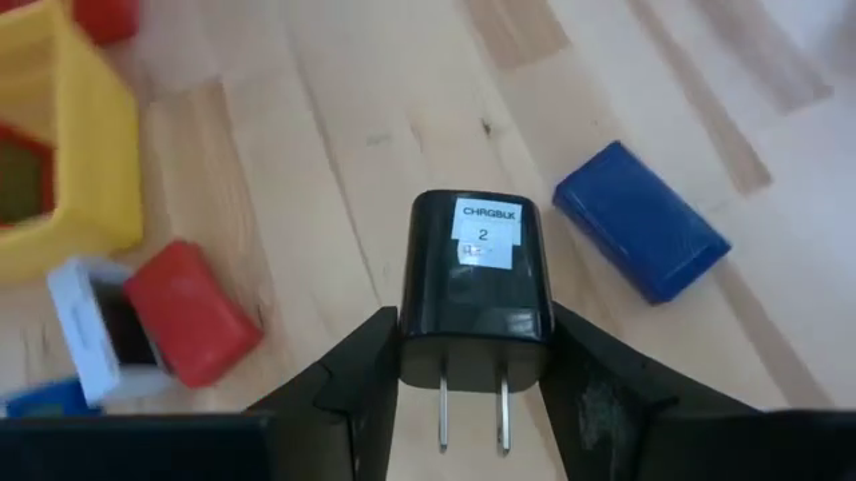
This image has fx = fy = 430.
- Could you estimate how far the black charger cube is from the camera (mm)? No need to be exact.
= 92
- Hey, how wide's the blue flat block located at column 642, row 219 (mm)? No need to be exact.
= 37
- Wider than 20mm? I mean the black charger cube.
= Yes
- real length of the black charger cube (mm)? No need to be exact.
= 47
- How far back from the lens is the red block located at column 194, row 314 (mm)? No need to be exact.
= 187
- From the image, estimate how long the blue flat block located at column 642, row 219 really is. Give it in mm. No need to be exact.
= 61
